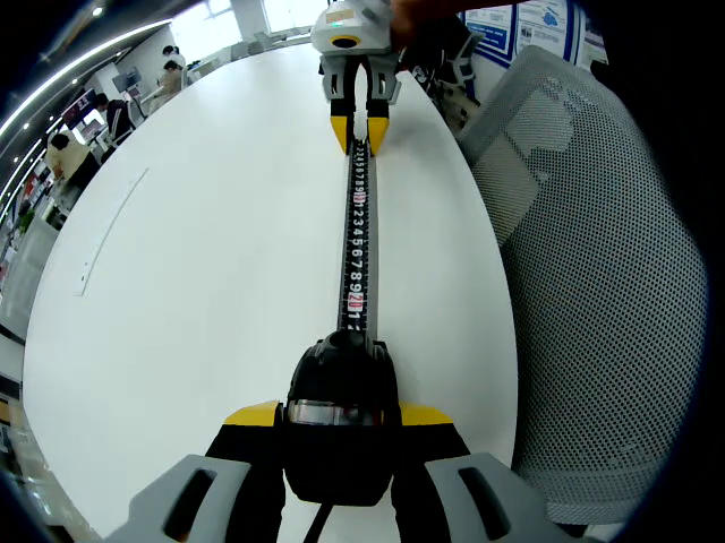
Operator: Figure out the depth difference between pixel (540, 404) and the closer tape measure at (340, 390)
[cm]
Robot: Depth difference is 5.0 centimetres.
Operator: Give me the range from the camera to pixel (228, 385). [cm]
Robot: I'd estimate 16.1 centimetres.
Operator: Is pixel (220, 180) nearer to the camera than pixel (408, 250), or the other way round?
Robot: Going with pixel (408, 250).
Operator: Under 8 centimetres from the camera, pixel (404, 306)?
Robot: No.
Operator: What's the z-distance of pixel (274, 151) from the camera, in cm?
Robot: It's 28.0 centimetres away.
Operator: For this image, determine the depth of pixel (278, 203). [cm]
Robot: Close to 23.4 centimetres.
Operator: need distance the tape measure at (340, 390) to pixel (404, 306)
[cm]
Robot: 10.8 centimetres or so.
